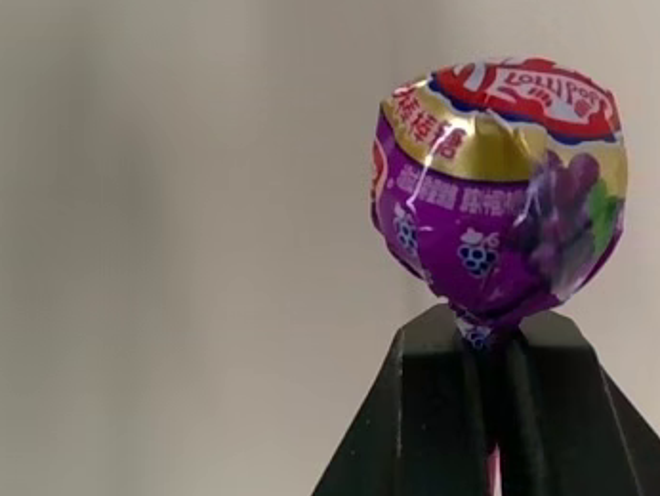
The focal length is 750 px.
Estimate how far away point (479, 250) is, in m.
0.074
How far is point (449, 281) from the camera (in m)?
0.077
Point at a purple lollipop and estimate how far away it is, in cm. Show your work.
Pixel: (500, 195)
Edges: (489, 61), (510, 328)
Apparent span = √((510 - 489)² + (328 - 61)²) = 268 px
Actual span ≈ 2.8 cm
Depth = focal length × actual span / apparent span = 750 × 2.8 / 268 = 7.8 cm
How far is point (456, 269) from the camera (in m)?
0.076
